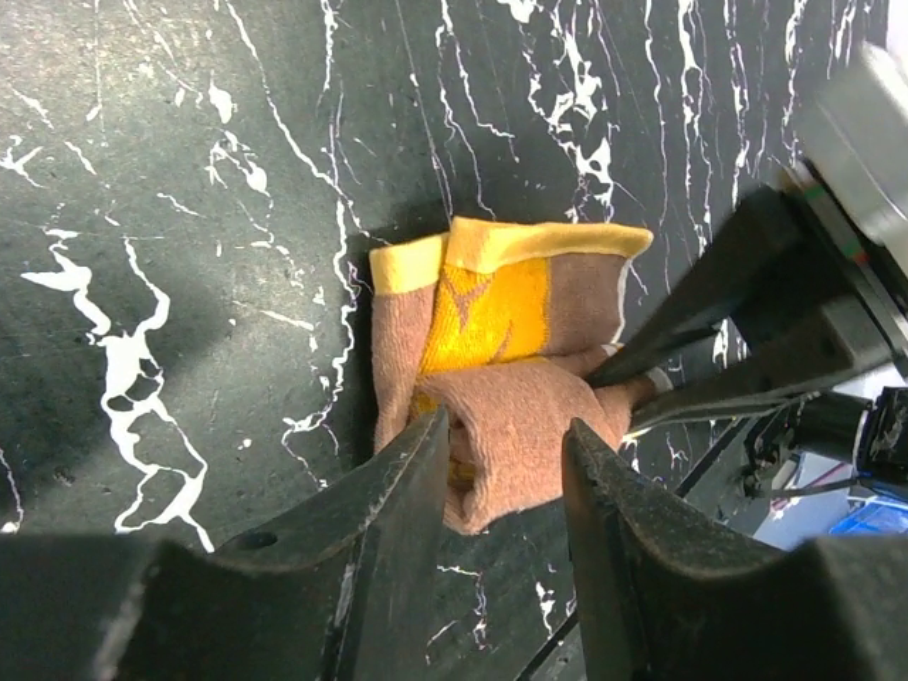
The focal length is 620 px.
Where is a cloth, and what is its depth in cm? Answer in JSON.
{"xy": [497, 294], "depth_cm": 24.1}
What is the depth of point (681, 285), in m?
0.237
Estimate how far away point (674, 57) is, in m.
0.332
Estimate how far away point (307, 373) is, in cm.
20.6
